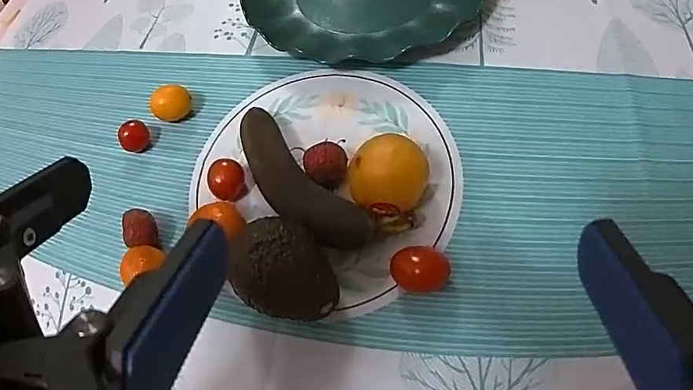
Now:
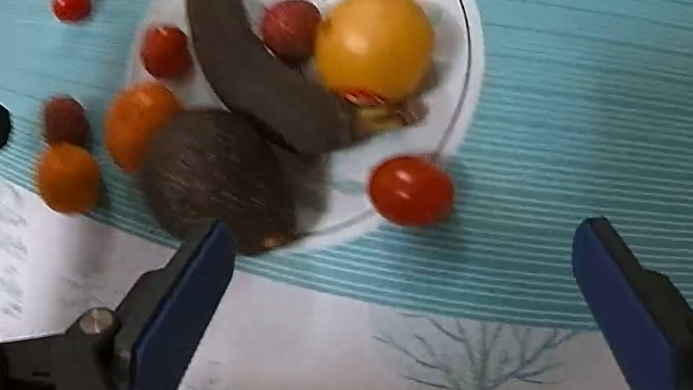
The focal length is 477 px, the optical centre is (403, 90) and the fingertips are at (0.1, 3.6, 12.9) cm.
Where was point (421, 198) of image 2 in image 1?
[428, 273]
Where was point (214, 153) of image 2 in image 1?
[278, 252]
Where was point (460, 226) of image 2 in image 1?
[456, 293]
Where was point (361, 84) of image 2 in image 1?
[381, 199]
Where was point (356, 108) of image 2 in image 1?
[379, 217]
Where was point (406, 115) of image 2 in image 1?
[414, 220]
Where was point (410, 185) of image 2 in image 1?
[420, 264]
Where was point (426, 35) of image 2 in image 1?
[424, 164]
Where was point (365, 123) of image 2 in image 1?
[386, 227]
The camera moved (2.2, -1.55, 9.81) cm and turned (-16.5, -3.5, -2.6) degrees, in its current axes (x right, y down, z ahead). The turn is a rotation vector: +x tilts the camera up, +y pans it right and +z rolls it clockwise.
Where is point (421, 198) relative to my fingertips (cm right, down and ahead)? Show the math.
Same point in image 1: (428, 273)
Lens distortion: too large to triangulate
Depth ≈ 18.8 cm
Right of the camera = (x − centre x) × depth ÷ focal length = (421 − 403) × 18.8 ÷ 477 = 0.7 cm
Down from the camera = (y − centre y) × depth ÷ focal length = (198 − 90) × 18.8 ÷ 477 = 4.3 cm
From the fingertips = (right, down, depth) − fingertips = (0.7, 4.3, 18.8) − (0.1, 3.6, 12.9) = (0.6, 0.7, 5.9) cm
If I closed now, would that point be between the fingertips? no
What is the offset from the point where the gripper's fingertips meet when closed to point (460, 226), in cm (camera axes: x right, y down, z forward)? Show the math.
Same point in image 1: (456, 293)
Lens distortion: too large to triangulate
Depth ≈ 20.7 cm
Right of the camera ≈ 2.5 cm
Down from the camera ≈ 6.1 cm
From the fingertips = (right, down, depth) − fingertips = (2.5, 6.1, 20.7) − (0.1, 3.6, 12.9) = (2.4, 2.5, 7.8) cm
If I closed now, would that point be between the fingertips? no
